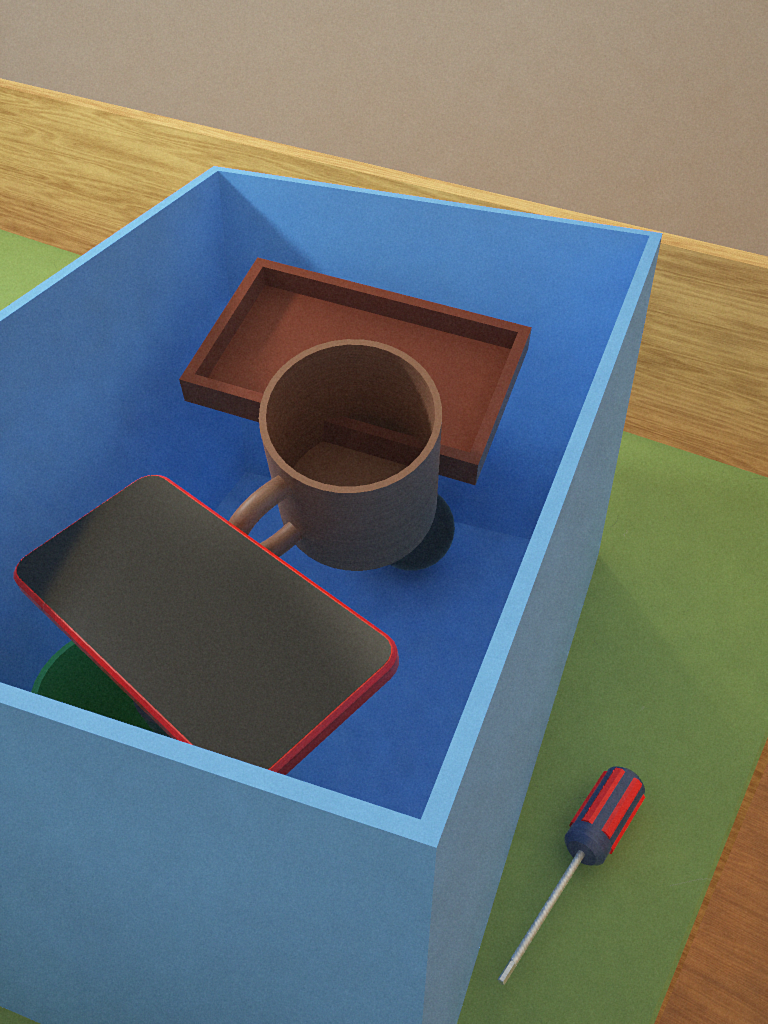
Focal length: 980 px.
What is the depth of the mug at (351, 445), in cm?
45.6
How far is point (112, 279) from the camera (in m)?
0.492
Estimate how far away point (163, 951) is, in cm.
31.6
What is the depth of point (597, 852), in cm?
45.2
